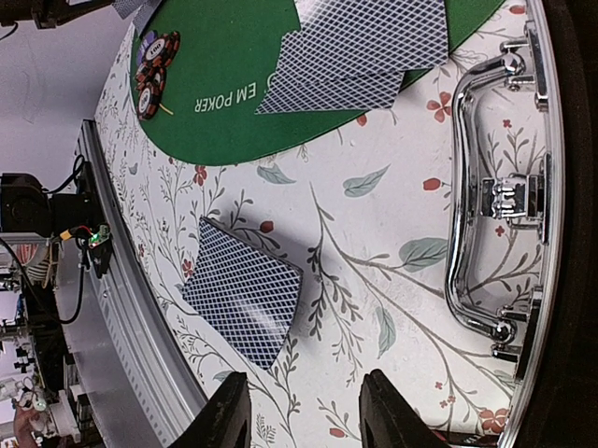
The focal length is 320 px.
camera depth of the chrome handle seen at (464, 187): 11.4 centimetres
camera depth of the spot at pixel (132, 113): 33.0 centimetres
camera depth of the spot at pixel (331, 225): 16.4 centimetres
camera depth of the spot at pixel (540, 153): 10.2 centimetres
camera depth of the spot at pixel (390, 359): 14.3 centimetres
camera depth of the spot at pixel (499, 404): 10.8 centimetres
